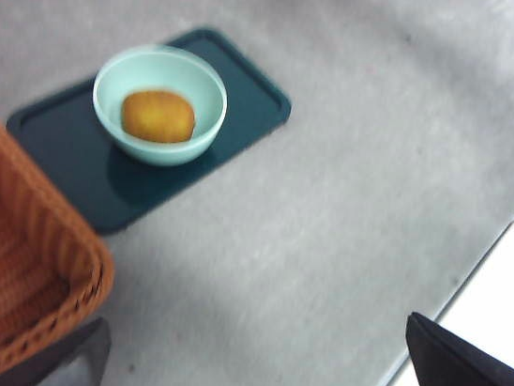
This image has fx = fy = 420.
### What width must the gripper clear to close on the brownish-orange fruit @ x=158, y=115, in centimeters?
roughly 6.8 cm

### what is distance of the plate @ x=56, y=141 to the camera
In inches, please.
roughly 16.5 in

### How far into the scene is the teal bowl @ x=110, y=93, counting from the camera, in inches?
roughly 16.3 in

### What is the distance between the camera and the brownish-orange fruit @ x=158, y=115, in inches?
roughly 15.7 in

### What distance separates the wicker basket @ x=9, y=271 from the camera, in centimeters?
roughly 35.0 cm

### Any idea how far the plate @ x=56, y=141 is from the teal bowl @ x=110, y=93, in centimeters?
roughly 7.1 cm

